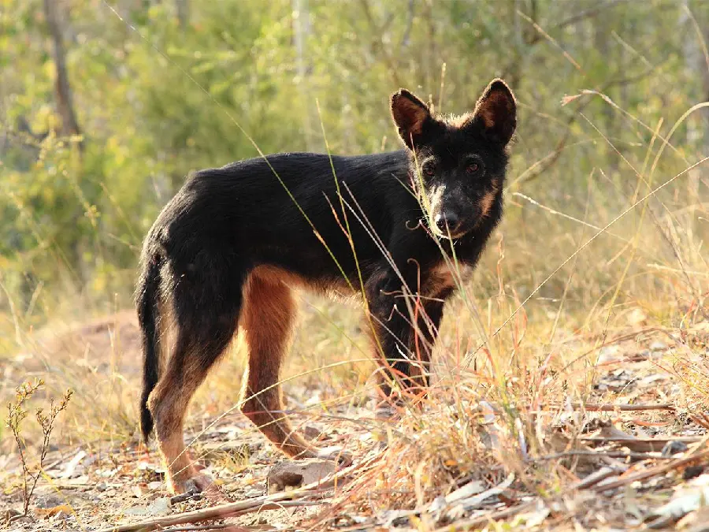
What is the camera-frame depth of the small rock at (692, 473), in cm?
270.5
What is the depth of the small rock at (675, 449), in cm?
288.5
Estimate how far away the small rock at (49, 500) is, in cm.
449.2
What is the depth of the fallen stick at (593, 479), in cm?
269.1
